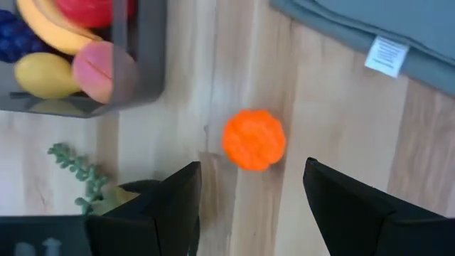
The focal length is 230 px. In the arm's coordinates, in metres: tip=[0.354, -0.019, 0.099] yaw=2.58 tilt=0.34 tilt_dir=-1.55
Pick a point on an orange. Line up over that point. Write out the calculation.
Orange: at (254, 139)
Spot straight below the gripper: (260, 149)
Error right in the image ≈ -0.004 m
Error up in the image ≈ 0.007 m
Image right, in the arm's axes = (cos(yaw), sin(yaw)) = (cos(2.58), sin(2.58)) = (-0.846, 0.533)
Image up, in the arm's axes = (-sin(yaw), cos(yaw)) = (-0.533, -0.846)
Move = error right · image right + error up · image up = -0.004 · (-0.846, 0.533) + 0.007 · (-0.533, -0.846) = (0.000, -0.008) m
New position = tip + move = (0.354, -0.019) + (0.000, -0.008) = (0.354, -0.027) m
Length of the move = √(0.000² + (-0.008)²) = 0.008 m
Lined up before the move (within 0.02 m)? 0.008 < 0.02, so yes
